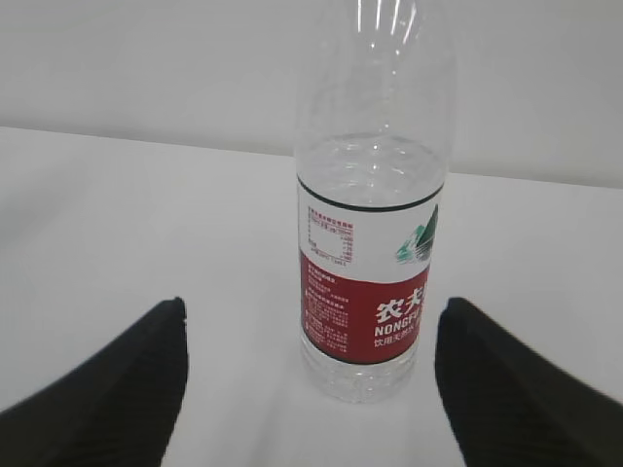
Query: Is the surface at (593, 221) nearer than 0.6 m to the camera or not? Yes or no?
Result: yes
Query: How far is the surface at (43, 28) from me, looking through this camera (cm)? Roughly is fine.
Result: 46 cm
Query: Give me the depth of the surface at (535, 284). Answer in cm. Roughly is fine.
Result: 32 cm
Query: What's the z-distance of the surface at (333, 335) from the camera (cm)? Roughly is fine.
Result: 22 cm
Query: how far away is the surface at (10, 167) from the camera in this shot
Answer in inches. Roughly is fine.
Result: 18 in
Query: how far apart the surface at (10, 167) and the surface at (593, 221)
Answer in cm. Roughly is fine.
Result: 52 cm
